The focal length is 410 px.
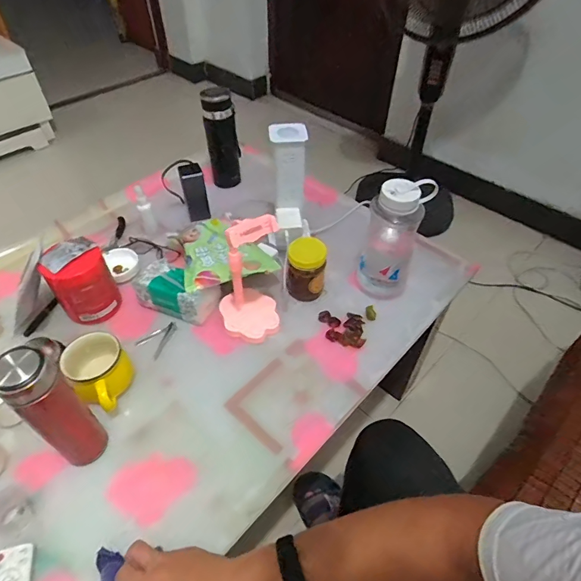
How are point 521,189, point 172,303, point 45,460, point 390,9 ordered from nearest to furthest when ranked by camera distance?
1. point 45,460
2. point 172,303
3. point 390,9
4. point 521,189

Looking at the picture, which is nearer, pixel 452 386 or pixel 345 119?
pixel 452 386

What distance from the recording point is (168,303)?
30.21 inches

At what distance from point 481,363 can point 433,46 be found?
109.6 cm

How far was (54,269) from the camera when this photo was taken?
0.697 metres

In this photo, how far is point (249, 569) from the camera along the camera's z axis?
1.457ft

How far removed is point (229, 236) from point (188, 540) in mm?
417

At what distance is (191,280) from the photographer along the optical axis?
30.50 inches

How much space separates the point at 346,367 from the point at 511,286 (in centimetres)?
144.8

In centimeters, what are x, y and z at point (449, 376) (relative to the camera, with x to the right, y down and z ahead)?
(61.7, 33.3, 159.8)

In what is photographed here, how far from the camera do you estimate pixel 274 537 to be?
100.6 cm

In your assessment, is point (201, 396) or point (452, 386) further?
point (452, 386)

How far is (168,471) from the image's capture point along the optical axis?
611mm

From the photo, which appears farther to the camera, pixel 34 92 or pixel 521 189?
pixel 521 189

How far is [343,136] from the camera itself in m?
2.603

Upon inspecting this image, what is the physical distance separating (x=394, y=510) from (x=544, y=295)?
1.758 metres

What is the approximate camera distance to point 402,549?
42.9cm

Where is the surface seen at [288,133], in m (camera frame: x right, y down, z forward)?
(-0.004, -0.294, 0.769)

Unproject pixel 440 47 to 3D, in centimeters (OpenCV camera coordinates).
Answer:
(45.3, -73.5, 124.9)

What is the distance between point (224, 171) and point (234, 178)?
3.2 centimetres

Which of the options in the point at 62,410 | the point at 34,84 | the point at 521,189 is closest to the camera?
the point at 62,410

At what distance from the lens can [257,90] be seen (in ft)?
8.629

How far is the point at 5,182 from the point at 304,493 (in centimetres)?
239.3
